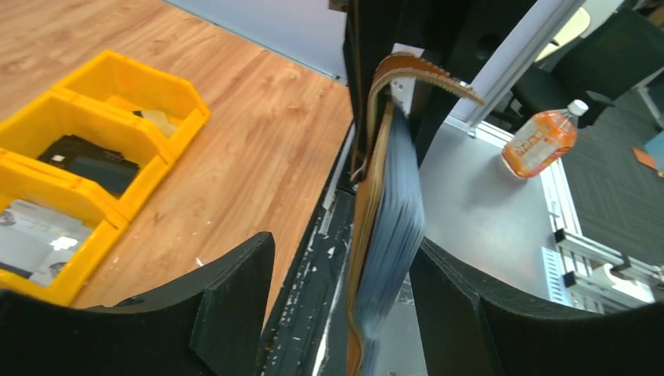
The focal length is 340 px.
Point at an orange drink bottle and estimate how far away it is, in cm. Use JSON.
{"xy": [541, 141], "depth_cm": 74.7}
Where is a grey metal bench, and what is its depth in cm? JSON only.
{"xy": [485, 212], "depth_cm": 72.1}
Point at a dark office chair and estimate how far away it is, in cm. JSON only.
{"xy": [618, 47], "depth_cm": 206.6}
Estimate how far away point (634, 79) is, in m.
1.950
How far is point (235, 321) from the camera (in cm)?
10.0
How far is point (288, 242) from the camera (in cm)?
52.9
